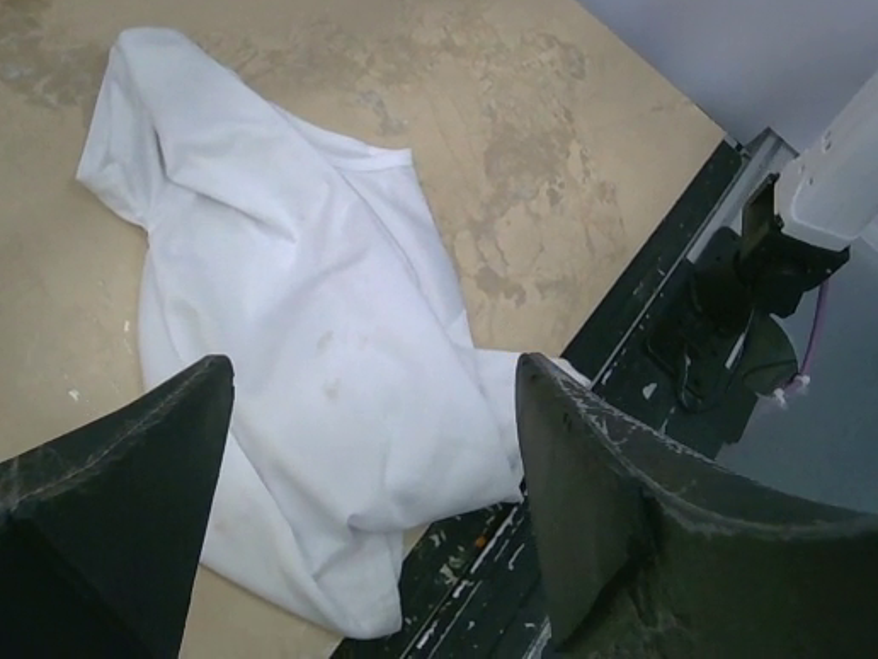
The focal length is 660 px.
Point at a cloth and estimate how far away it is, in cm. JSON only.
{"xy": [296, 263], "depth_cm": 49.1}
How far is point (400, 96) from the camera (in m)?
0.632
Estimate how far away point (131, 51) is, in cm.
50.4
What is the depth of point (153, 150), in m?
0.491
